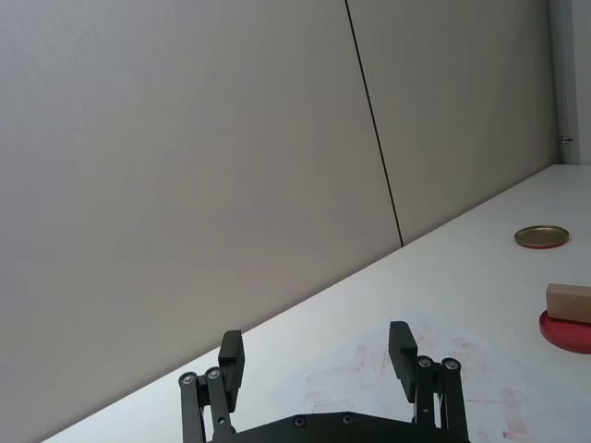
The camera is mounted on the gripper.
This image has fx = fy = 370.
Guess how far pixel x=448, y=256 is from the lens.
1. 4565 millimetres
2. 2258 millimetres
3. 552 millimetres
4. 1117 millimetres

3

how far pixel x=448, y=256 from pixel x=30, y=142
1. 368 millimetres
2. 245 millimetres
3. 554 millimetres
4. 834 millimetres

3

Say which is nearer to the lens: pixel x=199, y=200 or pixel x=49, y=222.
1. pixel x=199, y=200
2. pixel x=49, y=222

2

Can you see whether pixel x=30, y=142 or pixel x=521, y=410 is farther from the camera?
1. pixel x=30, y=142
2. pixel x=521, y=410

1

